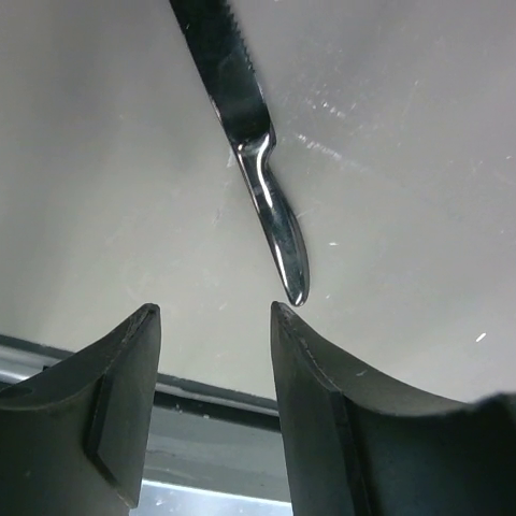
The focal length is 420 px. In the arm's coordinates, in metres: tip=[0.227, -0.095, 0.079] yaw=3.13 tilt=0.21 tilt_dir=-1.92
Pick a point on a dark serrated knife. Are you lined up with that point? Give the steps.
Dark serrated knife: at (209, 26)
Where the gripper would land: (204, 209)
Offset right in the image ≈ 0.003 m
Offset up in the image ≈ 0.079 m
Image right, in the arm's axes = (cos(yaw), sin(yaw)) = (cos(3.13), sin(3.13)) = (-1.000, 0.012)
Image up, in the arm's axes = (-sin(yaw), cos(yaw)) = (-0.012, -1.000)
Move = offset right × image right + offset up × image up = 0.003 × (-1.000, 0.012) + 0.079 × (-0.012, -1.000) = (-0.004, -0.079) m
Goal = tip + move = (0.227, -0.095) + (-0.004, -0.079) = (0.223, -0.174) m
Distance to move = √((-0.004)² + (-0.079)²) = 0.079 m
Lined up (within 0.02 m)? 0.079 ≥ 0.02, so no
